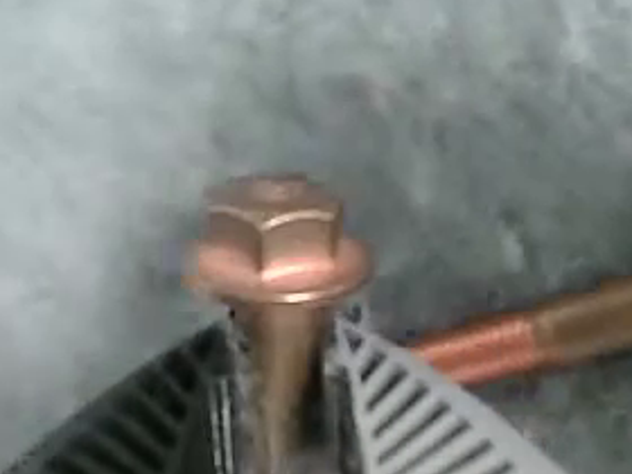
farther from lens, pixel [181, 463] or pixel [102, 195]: Pixel [102, 195]
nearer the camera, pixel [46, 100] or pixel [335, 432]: Pixel [335, 432]
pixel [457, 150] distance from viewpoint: 15.4 centimeters
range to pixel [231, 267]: 12.9 centimeters
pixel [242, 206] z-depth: 13.0 centimeters
